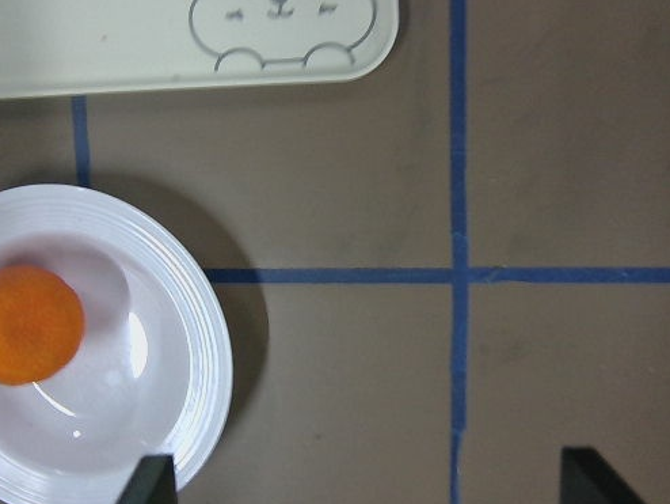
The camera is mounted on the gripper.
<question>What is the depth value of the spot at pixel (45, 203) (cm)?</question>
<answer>roughly 38.4cm</answer>
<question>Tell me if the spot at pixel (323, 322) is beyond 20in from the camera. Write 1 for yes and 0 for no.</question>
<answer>0</answer>
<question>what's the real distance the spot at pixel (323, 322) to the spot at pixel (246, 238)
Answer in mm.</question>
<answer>roughly 75mm</answer>
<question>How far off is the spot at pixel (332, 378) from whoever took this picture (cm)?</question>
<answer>roughly 42.0cm</answer>
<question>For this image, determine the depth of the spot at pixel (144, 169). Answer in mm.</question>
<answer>roughly 407mm</answer>
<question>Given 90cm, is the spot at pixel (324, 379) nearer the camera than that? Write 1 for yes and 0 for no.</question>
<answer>1</answer>
